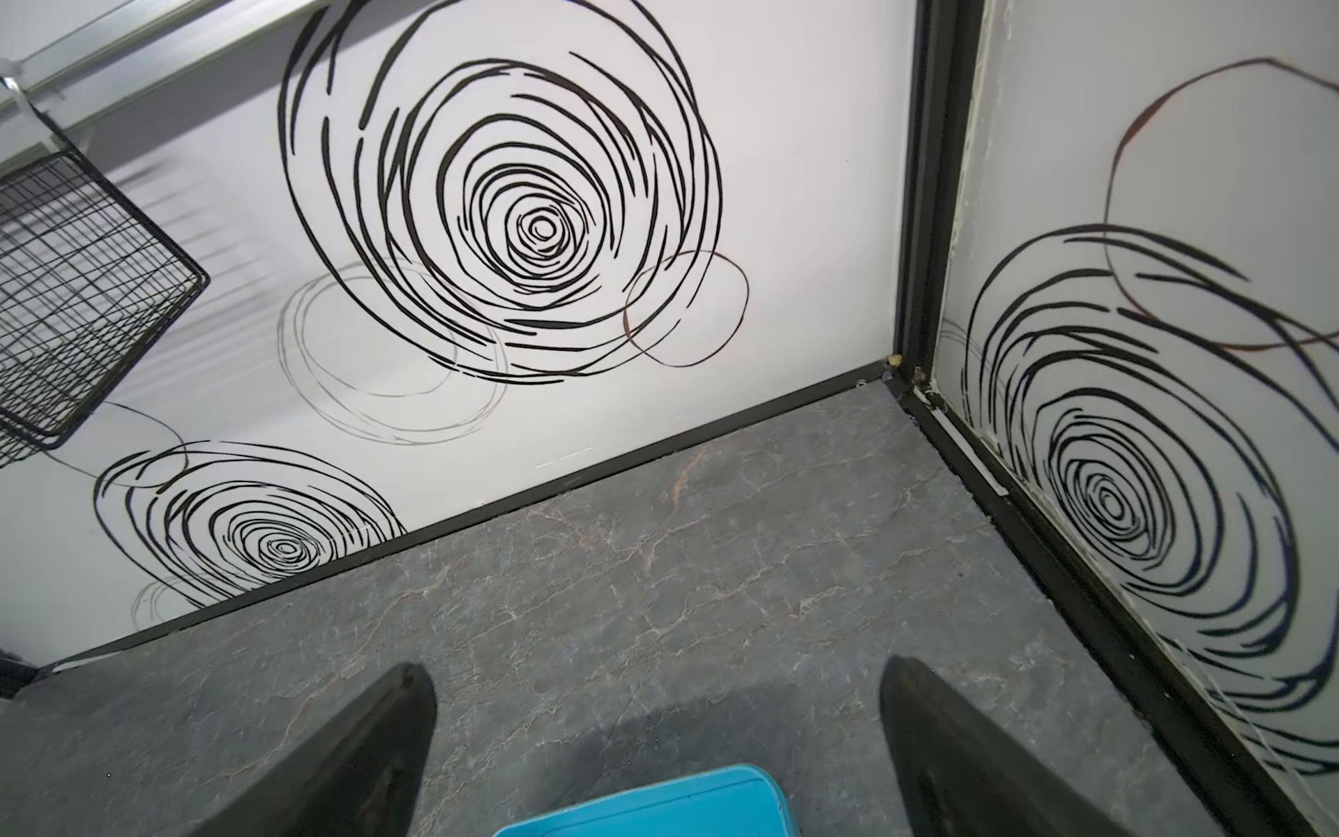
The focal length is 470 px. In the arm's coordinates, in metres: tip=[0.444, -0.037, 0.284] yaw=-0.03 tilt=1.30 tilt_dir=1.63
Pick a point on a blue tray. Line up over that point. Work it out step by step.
Blue tray: pixel (653, 797)
Spot straight below the gripper: below the image
Gap right in the image ≈ -0.073 m
Gap up in the image ≈ 0.020 m
Image right, in the arm's axes = (cos(yaw), sin(yaw)) = (cos(-0.03), sin(-0.03)) = (1.000, -0.030)
Image up, in the arm's axes = (-sin(yaw), cos(yaw)) = (0.030, 1.000)
Move = gap right · image right + gap up · image up = -0.073 · (1.000, -0.030) + 0.020 · (0.030, 1.000) = (-0.072, 0.022) m
New position = tip + move = (0.444, -0.037) + (-0.072, 0.022) = (0.372, -0.015) m
Length of the move = √((-0.072)² + 0.022²) = 0.075 m
Lined up to begin with (within 0.02 m)? 0.075 ≥ 0.02, so no
